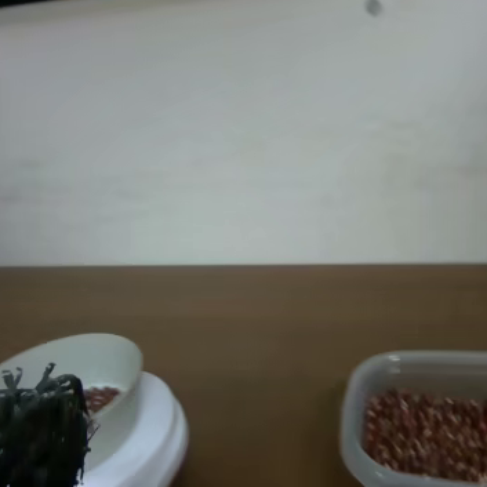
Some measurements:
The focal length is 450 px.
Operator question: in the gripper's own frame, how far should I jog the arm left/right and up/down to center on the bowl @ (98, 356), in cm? left by 17.4 centimetres; down by 17.0 centimetres
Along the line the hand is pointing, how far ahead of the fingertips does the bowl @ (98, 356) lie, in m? 0.220 metres
